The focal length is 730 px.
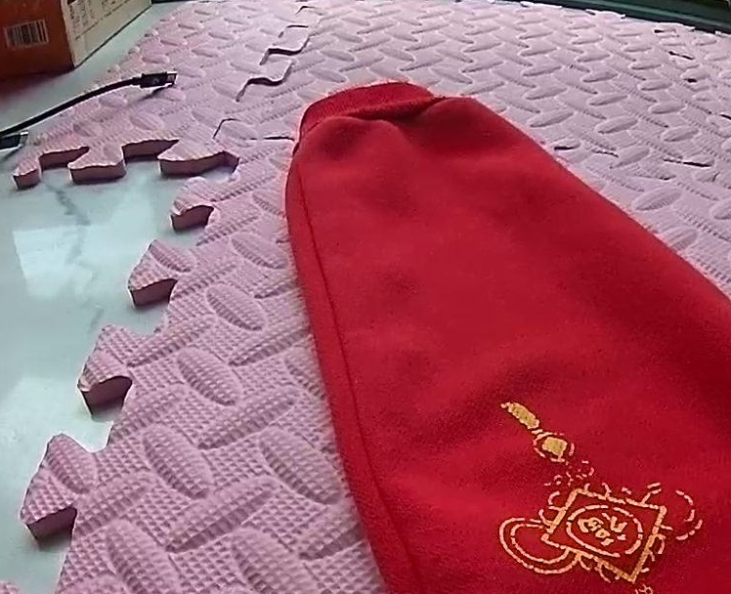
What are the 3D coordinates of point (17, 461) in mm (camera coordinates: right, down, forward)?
(-122, 51, 227)

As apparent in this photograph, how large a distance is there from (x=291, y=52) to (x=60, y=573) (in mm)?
389

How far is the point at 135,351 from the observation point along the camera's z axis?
0.838ft

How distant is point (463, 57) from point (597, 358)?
299mm

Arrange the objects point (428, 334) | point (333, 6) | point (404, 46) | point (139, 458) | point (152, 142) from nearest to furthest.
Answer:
point (139, 458) → point (428, 334) → point (152, 142) → point (404, 46) → point (333, 6)

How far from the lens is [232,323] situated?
264 mm

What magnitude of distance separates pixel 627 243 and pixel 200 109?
269mm

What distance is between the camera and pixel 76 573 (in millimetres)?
183

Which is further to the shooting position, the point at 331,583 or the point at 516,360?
the point at 516,360

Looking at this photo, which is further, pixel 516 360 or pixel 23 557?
pixel 516 360

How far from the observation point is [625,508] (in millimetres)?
182

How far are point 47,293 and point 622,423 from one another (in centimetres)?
24.3

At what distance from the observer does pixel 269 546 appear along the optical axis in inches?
7.36

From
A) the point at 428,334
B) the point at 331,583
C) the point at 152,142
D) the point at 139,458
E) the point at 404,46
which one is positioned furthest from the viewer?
the point at 404,46

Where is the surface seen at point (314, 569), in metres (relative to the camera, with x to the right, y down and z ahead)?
(-0.015, 0.071, 0.182)

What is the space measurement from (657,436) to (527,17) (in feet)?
1.435

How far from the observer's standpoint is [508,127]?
33.3 centimetres

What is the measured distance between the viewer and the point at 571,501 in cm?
18.5

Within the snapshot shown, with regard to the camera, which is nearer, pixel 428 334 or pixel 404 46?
pixel 428 334

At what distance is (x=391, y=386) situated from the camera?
21.6 centimetres

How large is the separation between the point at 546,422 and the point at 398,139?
17.0cm

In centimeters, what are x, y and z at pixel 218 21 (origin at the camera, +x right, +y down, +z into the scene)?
(-12.4, -22.8, 55.9)

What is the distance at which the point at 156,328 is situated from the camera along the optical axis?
0.279m
